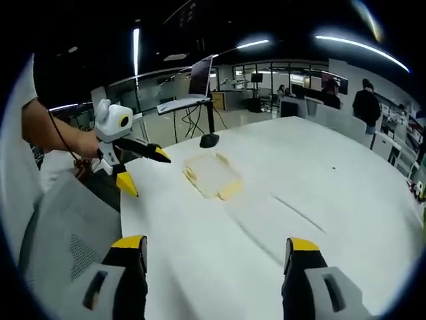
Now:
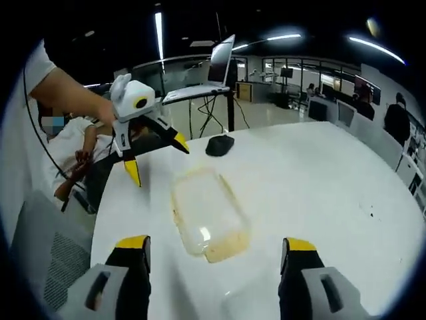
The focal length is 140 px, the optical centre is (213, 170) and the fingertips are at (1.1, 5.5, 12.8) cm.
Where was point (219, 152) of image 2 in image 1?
[210, 144]
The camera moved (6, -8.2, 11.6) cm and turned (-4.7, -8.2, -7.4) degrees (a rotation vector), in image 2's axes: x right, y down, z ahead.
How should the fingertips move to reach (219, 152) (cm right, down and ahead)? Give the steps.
Same point in image 1: (210, 144)
Lens distortion: small
Without the rotation = (210, 144) rotated by (4.7, 8.2, 7.4) degrees = (234, 133)
Shift in y = 133 - 152 = -19 px
Pixels from centre = 133 - 170 = -37 px
Depth = (focal length · move down - pixels from centre · move ahead) / shift = (140 · (-8.2) - (-37) · 11.6) / (-19) = (-1148 - (-429.2)) / (-19) = -718.8 / (-19) = 37.8 cm
Right of the camera = (x - centre x) · depth / focal length = (219 - 213) · 37.8 / 140 = 1.6 cm
Down from the camera = (y - centre y) · depth / focal length = (152 - 170) · 37.8 / 140 = -4.9 cm
Offset = (right, down, depth) - fingertips = (1.6, -4.9, 37.8) - (1.1, 5.5, 12.8) = (0.5, -10.4, 25.0) cm
Between the fingers? no
